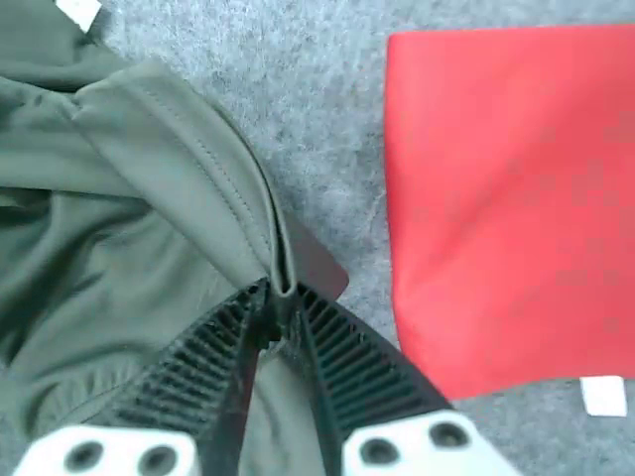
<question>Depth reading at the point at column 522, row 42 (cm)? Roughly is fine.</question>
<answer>18</answer>
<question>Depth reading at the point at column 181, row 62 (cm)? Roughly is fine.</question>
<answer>20</answer>
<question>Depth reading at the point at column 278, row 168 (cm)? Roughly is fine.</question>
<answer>21</answer>
